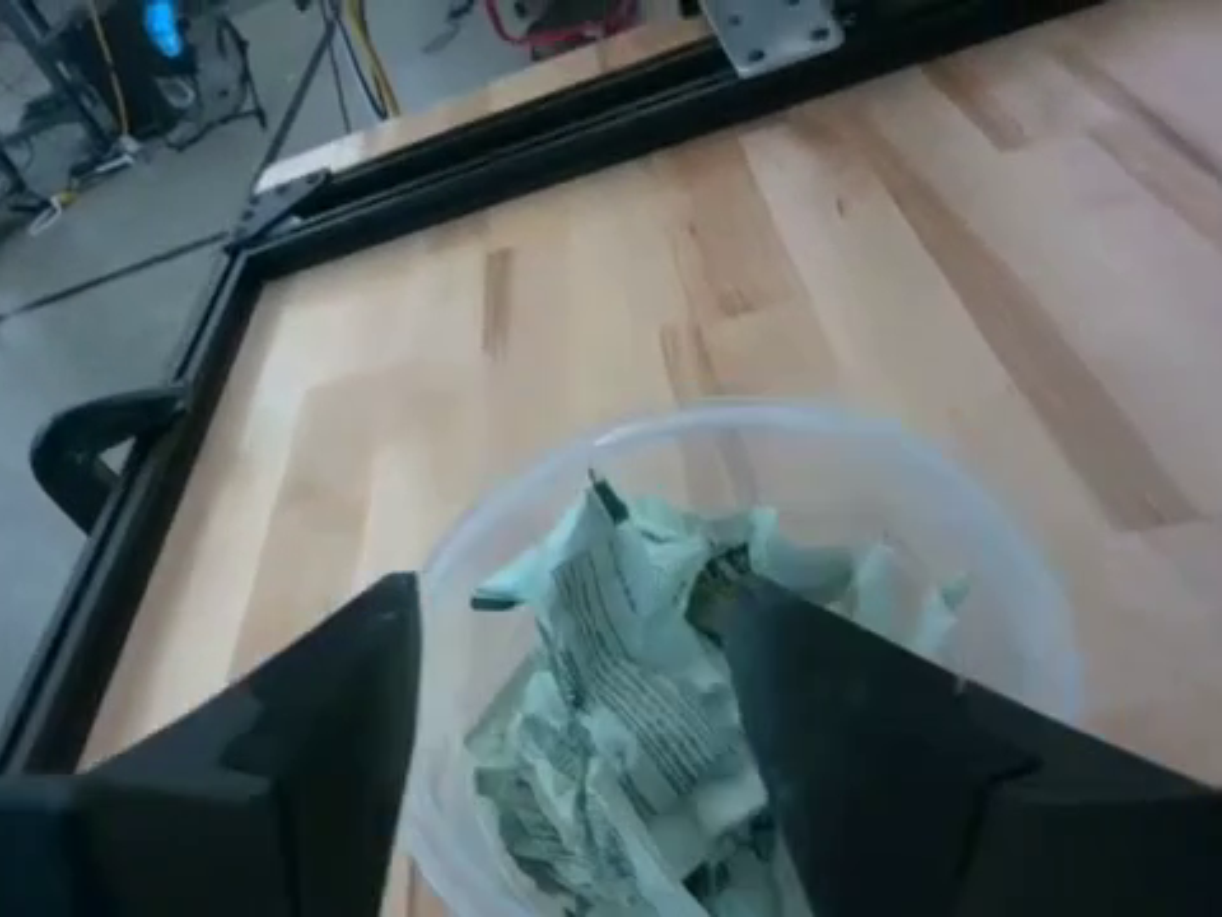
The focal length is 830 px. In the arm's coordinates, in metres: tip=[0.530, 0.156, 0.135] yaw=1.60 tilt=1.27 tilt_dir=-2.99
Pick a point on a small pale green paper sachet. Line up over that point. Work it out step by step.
Small pale green paper sachet: at (614, 778)
Going straight down, the gripper lands at: (619, 693)
Offset right in the picture ≈ -0.003 m
Offset up in the picture ≈ -0.009 m
Picture right, in the arm's axes = (cos(yaw), sin(yaw)) = (cos(1.60), sin(1.60)) = (-0.029, 1.000)
Picture up, in the arm's axes = (-sin(yaw), cos(yaw)) = (-1.000, -0.029)
Move = offset right × picture right + offset up × picture up = -0.003 × (-0.029, 1.000) + (-0.009) × (-1.000, -0.029) = (0.009, -0.003) m
New position = tip + move = (0.530, 0.156) + (0.009, -0.003) = (0.539, 0.153) m
Distance to move = √(0.009² + (-0.003)²) = 0.009 m
Already lined up (within 0.02 m)? 0.009 < 0.02, so yes
